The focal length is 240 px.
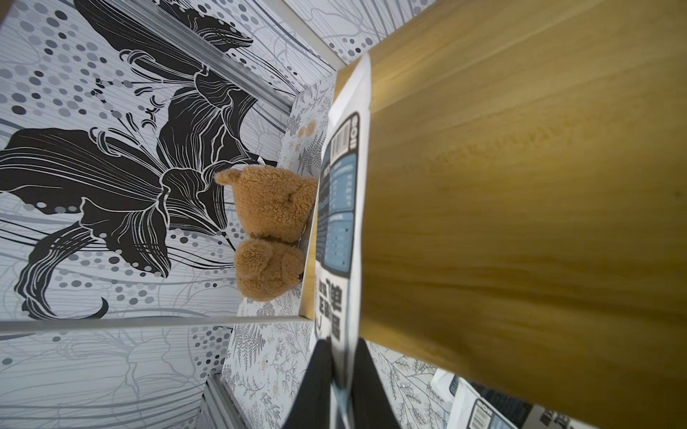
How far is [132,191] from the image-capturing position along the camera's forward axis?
0.52 m

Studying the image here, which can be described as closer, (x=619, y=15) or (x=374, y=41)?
(x=619, y=15)

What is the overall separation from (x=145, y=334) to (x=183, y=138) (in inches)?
17.00

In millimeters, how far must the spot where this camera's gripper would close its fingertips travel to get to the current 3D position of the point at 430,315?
44

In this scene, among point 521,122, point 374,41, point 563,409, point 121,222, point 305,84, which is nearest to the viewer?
point 563,409

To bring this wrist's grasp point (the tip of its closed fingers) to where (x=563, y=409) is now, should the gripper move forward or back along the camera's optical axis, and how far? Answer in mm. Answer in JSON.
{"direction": "back", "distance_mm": 20}

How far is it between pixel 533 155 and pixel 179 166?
66.8cm

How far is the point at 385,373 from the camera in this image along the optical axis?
29.0 centimetres

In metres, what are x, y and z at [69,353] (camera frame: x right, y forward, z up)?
(-0.527, 0.468, -0.253)

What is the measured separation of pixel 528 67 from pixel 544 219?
0.211ft

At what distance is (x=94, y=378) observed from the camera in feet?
1.62

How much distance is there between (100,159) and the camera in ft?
1.58

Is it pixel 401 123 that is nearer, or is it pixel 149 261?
pixel 401 123

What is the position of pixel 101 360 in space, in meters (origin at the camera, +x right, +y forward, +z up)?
(-0.497, 0.499, -0.284)

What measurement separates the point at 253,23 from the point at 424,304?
604 millimetres

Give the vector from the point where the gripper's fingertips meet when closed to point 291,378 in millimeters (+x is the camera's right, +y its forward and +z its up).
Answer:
(-83, 310, -207)

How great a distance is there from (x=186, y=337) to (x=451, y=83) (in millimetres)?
740

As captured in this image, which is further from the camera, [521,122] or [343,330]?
[521,122]

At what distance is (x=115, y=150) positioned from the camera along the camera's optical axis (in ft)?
1.63

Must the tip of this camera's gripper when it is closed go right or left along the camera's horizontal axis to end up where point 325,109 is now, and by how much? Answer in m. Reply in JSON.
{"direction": "left", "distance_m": 0.034}

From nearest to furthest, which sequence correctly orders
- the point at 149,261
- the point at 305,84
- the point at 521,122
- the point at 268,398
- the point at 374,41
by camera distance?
the point at 521,122 → the point at 268,398 → the point at 374,41 → the point at 149,261 → the point at 305,84

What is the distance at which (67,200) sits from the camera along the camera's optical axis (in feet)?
1.49

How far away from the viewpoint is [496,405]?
0.657ft

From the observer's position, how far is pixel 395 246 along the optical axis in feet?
0.43

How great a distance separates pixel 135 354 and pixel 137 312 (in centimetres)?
8.8

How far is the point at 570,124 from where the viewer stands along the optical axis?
90 millimetres

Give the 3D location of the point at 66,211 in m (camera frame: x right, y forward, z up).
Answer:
(-0.518, 0.454, 0.005)
